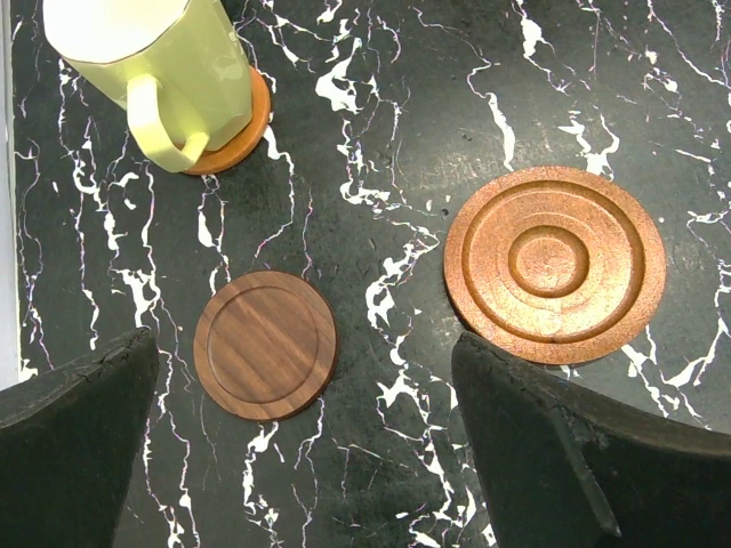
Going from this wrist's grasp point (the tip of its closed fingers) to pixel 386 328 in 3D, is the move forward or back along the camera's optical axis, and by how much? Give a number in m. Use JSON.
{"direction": "forward", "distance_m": 0.138}

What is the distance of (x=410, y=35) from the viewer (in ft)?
1.097

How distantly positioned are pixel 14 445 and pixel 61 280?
0.984 ft

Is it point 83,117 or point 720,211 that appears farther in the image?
point 83,117

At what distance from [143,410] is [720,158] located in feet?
1.023

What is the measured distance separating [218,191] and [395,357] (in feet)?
0.528

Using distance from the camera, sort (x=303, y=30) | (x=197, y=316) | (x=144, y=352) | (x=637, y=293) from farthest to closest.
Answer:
(x=303, y=30)
(x=197, y=316)
(x=637, y=293)
(x=144, y=352)

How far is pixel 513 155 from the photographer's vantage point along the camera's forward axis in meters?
0.303

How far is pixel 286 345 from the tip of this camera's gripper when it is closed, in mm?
142

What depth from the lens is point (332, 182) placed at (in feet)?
1.033

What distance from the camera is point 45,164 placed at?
352mm

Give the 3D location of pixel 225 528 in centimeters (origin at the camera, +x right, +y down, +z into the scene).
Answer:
(-7.9, 14.4, 26.9)

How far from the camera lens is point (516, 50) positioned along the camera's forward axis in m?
0.320

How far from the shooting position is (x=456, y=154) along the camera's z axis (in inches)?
12.12

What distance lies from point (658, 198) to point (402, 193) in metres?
0.138

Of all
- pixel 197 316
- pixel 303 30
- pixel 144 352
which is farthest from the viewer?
pixel 303 30

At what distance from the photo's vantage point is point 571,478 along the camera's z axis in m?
0.086

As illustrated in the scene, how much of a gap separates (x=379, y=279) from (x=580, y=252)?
109 millimetres

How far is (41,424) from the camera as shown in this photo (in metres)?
0.079

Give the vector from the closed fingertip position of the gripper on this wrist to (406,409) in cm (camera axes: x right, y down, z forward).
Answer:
(4.1, 5.5, 12.5)

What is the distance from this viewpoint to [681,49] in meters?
0.305

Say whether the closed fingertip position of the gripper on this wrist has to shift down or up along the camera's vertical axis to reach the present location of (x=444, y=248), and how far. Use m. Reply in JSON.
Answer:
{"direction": "up", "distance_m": 0.033}

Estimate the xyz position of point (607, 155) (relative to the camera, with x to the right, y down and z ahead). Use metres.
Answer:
(0.136, -0.067, 0.295)

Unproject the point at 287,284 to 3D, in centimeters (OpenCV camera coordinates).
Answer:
(-4.8, 0.7, 29.5)

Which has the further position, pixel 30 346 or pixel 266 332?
pixel 30 346

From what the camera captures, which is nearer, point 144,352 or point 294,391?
point 144,352

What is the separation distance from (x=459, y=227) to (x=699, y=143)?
13.7 centimetres
